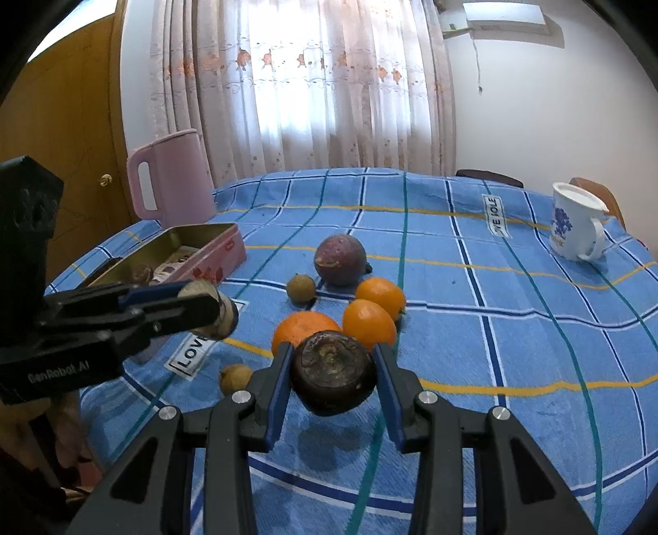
The width of the purple fruit located at (x=339, y=261) is 5 cm.
The real-world distance between the pink jug located at (x=181, y=182) and the purple fruit located at (x=339, y=261) is approximately 43 cm.
